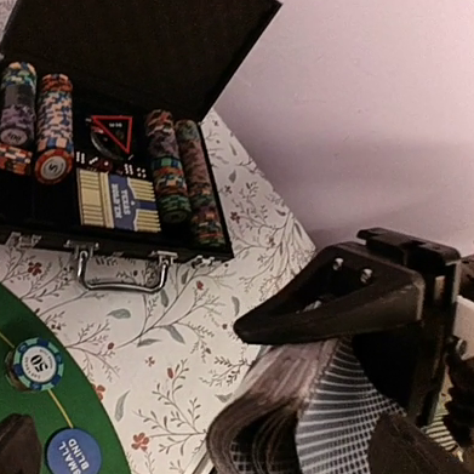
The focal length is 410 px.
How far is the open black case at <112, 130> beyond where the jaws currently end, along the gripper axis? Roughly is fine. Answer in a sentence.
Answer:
Only counting the approach direction, the open black case at <112, 130> is forward of the fingertip plane by 400 mm.
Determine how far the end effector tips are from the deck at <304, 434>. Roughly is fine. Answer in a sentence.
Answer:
The distance from the fingertips to the deck at <304, 434> is 36 mm.
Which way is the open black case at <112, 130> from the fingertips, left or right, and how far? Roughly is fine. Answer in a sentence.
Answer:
The side offset from the fingertips to the open black case at <112, 130> works out to 107 mm to the left.
